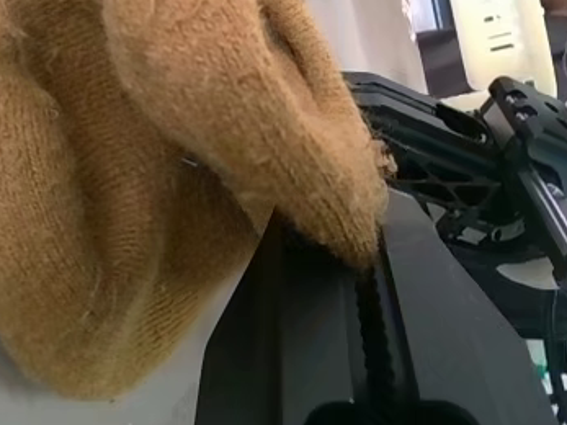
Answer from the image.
Query: I'd like to know which is nearer the camera: pixel (142, 239) or pixel (424, 136).
Result: pixel (142, 239)
Query: I want the one farther from the camera, pixel (446, 221) or pixel (303, 306).
Result: pixel (446, 221)
Query: Distance between pixel (303, 306) and pixel (142, 239) please
Give it in cm. Just the number.
Result: 4.2
Query: What depth would a depth sensor at the camera report for pixel (453, 350)? Give it in cm. Just the number.
Result: 6.5
Query: What's the range from the camera to pixel (260, 133)? Give it in cm. Just the number.
Result: 6.4
Query: Check whether the distance from the camera to pixel (376, 308) is below 12 cm. Answer yes or no.
Result: yes
